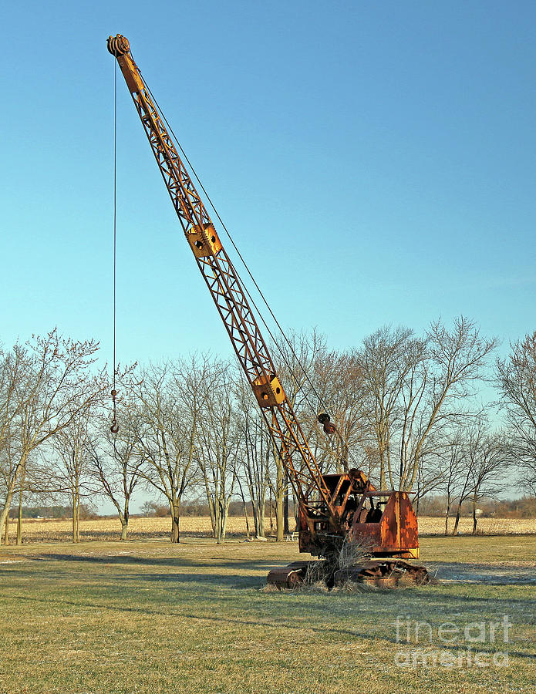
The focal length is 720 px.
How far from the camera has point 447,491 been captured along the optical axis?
61625 millimetres

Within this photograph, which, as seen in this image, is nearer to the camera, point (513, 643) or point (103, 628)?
point (513, 643)

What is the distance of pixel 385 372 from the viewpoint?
51.6 meters

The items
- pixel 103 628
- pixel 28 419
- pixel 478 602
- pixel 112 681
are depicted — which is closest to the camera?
pixel 112 681

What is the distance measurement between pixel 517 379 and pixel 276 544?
19551 mm

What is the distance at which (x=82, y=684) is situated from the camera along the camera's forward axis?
8539 mm

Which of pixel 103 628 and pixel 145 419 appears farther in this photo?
pixel 145 419

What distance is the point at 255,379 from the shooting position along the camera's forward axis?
22672 millimetres

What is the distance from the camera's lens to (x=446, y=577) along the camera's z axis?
2202cm

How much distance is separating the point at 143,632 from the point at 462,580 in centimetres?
1175

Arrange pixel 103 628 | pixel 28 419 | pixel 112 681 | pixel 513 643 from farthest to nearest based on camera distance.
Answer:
pixel 28 419 → pixel 103 628 → pixel 513 643 → pixel 112 681

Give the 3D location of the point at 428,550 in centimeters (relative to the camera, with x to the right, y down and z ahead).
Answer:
(805, 1023, 3619)

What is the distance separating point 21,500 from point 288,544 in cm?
1700

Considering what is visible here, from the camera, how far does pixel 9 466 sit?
38.0 meters

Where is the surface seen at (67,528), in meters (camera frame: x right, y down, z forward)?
(-21.46, 19.43, 77.19)

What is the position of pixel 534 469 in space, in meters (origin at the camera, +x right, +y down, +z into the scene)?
(17.89, 8.25, 48.38)

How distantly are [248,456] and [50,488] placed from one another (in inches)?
1000

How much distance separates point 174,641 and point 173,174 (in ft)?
49.8

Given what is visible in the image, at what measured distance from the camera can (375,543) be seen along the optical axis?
64.9ft

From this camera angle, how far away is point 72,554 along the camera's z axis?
40.4 metres

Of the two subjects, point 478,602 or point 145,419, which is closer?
point 478,602

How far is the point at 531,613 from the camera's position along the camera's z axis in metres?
13.5

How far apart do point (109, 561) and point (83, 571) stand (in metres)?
6.57
